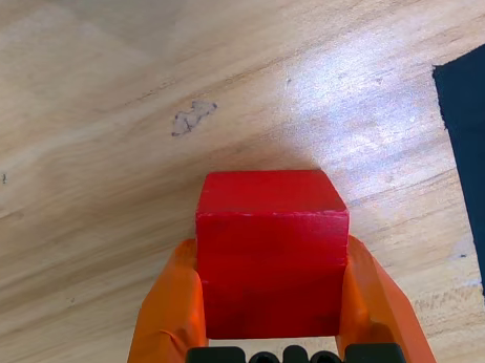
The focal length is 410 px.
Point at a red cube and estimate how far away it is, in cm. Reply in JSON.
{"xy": [271, 229], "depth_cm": 10.5}
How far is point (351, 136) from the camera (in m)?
0.138
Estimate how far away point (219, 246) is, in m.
0.108
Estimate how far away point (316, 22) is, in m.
0.125
